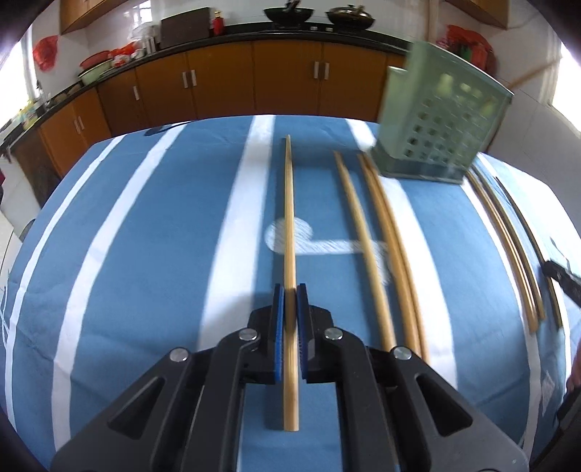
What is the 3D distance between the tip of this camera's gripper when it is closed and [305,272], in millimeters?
18

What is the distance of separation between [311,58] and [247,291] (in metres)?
1.270

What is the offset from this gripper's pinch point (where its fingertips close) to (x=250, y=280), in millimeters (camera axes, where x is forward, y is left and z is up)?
(4, 24, 8)

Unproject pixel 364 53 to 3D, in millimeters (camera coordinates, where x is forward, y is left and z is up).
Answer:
(861, -408, 1004)

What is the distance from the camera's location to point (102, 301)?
4.54 inches

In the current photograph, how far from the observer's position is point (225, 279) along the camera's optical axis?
5.28 inches

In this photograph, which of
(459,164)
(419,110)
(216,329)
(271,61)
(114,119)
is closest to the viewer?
(216,329)

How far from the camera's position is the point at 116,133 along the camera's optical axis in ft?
3.760

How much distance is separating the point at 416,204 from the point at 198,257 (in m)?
0.190

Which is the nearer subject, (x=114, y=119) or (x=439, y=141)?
(x=439, y=141)

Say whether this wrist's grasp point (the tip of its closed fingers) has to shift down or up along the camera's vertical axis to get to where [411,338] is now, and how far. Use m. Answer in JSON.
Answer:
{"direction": "down", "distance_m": 0.025}

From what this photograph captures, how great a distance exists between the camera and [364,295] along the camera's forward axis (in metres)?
0.130

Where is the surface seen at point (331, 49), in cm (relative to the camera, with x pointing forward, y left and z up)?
(86.4, -22.2, 99.8)

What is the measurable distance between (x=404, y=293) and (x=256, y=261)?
0.099 meters

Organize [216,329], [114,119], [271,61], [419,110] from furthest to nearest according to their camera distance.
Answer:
1. [114,119]
2. [271,61]
3. [419,110]
4. [216,329]

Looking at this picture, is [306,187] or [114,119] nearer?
[306,187]

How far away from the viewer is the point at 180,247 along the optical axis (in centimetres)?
14.8

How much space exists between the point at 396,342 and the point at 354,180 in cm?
14.5

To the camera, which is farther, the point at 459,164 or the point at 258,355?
the point at 459,164

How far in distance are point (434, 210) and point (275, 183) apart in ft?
0.502

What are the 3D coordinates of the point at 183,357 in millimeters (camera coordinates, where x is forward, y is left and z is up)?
(59, 35, -39)

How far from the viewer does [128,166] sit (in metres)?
0.215

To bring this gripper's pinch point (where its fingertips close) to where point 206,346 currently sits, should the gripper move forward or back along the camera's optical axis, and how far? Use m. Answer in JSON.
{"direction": "back", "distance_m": 0.023}

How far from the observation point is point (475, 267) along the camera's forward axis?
0.462 feet

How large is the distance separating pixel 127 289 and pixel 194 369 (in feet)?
0.342

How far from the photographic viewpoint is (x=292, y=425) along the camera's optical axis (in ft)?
0.260

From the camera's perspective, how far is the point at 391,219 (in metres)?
0.167
